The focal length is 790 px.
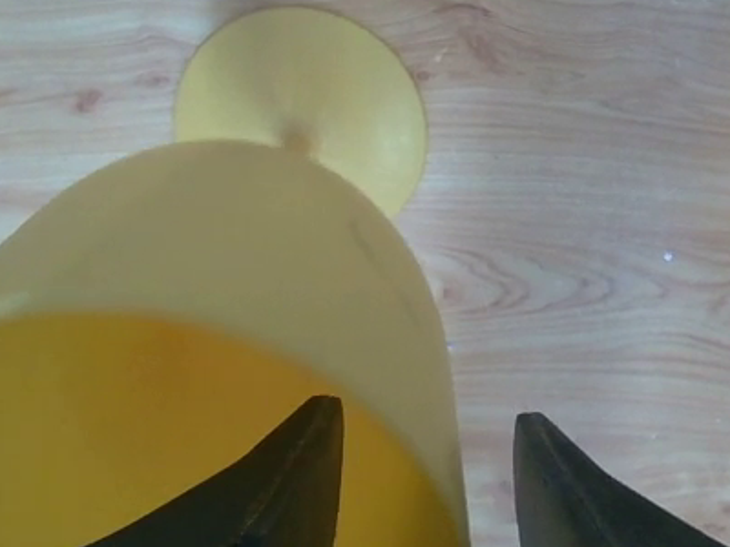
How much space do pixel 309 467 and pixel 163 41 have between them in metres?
0.156

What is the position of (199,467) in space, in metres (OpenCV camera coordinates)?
(-0.032, 0.038, 0.154)

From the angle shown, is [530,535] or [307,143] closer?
[530,535]

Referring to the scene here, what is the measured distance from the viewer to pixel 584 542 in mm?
80

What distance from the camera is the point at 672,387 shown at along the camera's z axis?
279mm

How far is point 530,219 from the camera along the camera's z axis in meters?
0.249

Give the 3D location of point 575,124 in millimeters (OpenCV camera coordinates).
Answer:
(63, -44, 233)

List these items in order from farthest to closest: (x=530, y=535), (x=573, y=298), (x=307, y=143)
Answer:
(x=573, y=298), (x=307, y=143), (x=530, y=535)

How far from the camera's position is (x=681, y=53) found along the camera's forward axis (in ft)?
0.724

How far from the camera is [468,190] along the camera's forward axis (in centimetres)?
24.5

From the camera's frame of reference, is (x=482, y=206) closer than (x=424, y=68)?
No

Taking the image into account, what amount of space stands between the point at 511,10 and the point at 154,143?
0.111 metres

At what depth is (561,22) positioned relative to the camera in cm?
21.8

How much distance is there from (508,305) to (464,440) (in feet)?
0.200

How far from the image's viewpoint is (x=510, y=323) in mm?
268

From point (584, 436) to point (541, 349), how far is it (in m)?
0.046

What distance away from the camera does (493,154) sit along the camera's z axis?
0.782 ft

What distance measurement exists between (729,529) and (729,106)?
0.186m

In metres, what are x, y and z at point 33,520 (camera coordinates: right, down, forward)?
(-0.053, 0.040, 0.129)

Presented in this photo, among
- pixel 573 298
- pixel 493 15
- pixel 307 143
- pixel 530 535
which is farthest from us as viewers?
pixel 573 298

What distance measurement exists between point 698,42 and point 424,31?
0.254ft

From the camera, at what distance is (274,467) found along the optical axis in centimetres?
10.5

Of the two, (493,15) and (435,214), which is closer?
(493,15)
